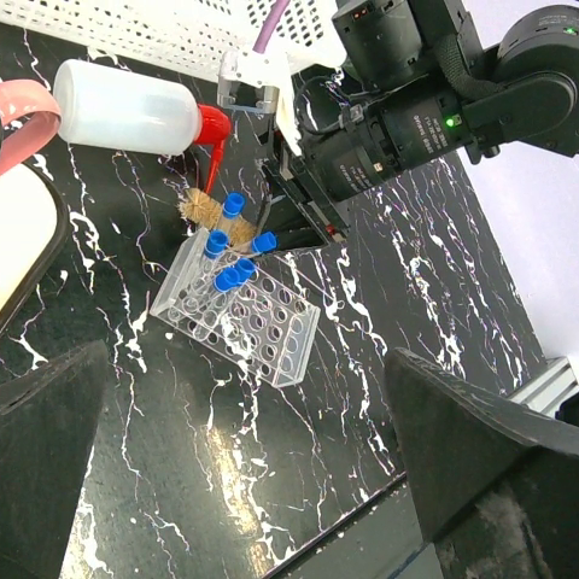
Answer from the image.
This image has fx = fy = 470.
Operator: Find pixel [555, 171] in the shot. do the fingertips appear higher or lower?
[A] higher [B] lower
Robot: [B]
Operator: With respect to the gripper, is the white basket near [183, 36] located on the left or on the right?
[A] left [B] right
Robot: [A]
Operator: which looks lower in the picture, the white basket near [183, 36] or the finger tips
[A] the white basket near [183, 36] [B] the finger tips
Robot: [B]
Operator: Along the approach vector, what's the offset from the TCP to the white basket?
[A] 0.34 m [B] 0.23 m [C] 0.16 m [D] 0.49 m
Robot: [A]
